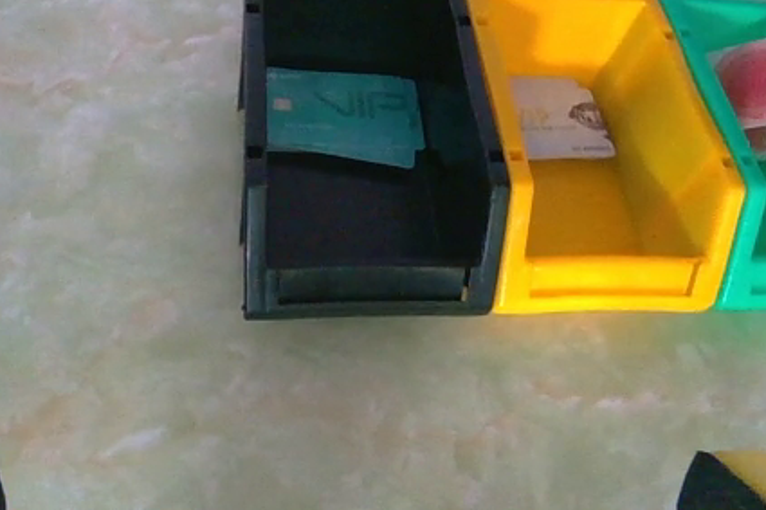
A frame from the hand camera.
Prompt: Measuring sideways from the white card at (563, 123), which edge of the frame, left or right, could a ruler reach only in the longest distance?
A) right
B) left
Response: B)

Prompt: If this photo were rotated 90 degrees counterclockwise, would the white card at (563, 123) be below or above the teal card at (345, 116)?
A) above
B) below
Response: A)

Prompt: Scanning this image right to left, as in Arabic, would you reach the orange bin at (604, 287) before or after the centre?
A) after
B) before
Response: B)

